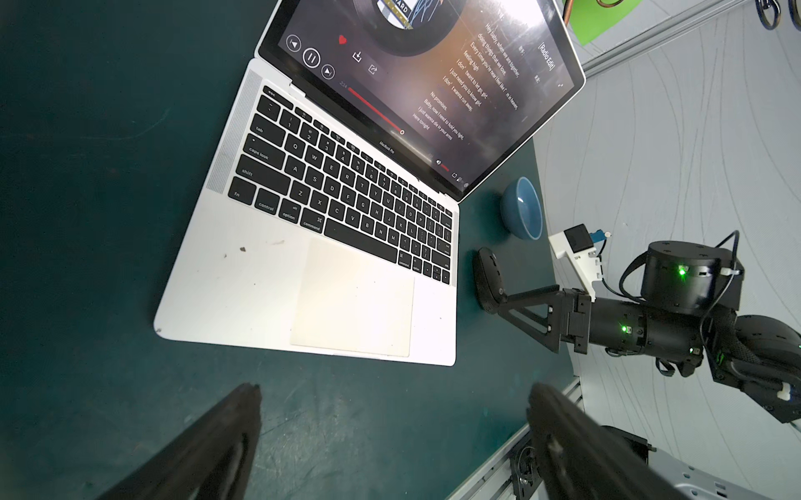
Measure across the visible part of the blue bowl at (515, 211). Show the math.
True size: about 10.4 cm
Opposite edges: (516, 180), (526, 239)
Apparent size = sqrt((526 - 516)^2 + (239 - 180)^2) = 60 px
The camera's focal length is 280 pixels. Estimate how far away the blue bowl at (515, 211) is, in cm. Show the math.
Depth = focal length * true size / apparent size = 280 * 10.4 / 60 = 48.5 cm
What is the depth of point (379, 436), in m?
0.265
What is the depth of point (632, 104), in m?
0.702
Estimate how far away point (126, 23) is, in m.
0.180
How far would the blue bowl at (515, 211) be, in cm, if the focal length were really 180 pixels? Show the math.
Depth = focal length * true size / apparent size = 180 * 10.4 / 60 = 31.2 cm
